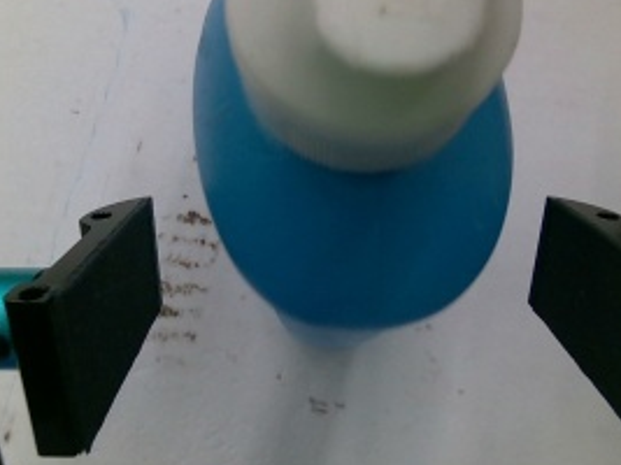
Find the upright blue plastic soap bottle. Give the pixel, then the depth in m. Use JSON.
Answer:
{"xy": [357, 226], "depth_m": 0.076}

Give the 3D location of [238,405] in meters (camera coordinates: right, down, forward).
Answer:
(-0.032, 0.077, 0.226)

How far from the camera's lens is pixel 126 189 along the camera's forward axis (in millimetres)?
246

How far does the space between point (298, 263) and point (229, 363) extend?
0.540ft

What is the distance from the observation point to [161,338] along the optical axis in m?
0.232

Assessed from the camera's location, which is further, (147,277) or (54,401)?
(147,277)

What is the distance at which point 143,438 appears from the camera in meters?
0.223

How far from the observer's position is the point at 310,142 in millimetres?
60

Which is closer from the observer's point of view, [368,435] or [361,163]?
[361,163]

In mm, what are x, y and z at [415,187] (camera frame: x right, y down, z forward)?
(16, -7, 75)

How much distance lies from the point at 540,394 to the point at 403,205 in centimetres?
19.4

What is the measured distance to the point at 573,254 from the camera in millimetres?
93

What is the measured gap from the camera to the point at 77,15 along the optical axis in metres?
0.266

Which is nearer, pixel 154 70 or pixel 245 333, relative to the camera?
pixel 245 333

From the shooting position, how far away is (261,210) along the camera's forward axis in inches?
3.03

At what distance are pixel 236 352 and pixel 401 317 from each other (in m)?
0.162

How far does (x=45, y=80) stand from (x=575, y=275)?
10.40 inches

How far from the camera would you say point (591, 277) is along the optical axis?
0.087m
